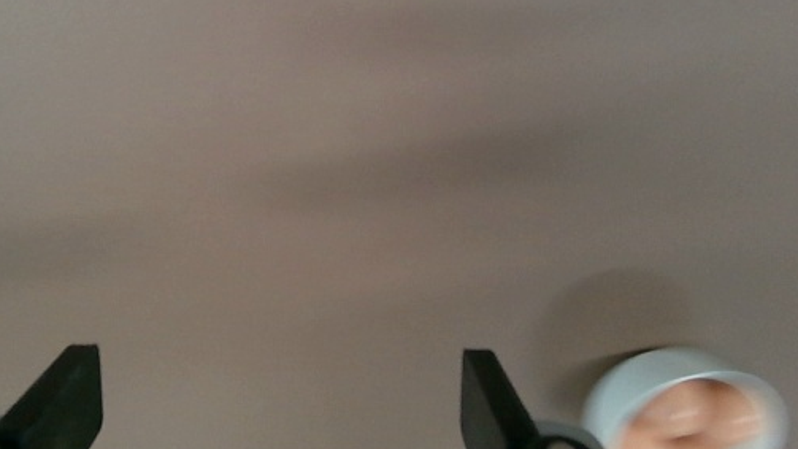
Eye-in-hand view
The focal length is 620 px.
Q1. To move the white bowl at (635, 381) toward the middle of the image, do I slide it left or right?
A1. left

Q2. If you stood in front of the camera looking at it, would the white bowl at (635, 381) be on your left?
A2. yes

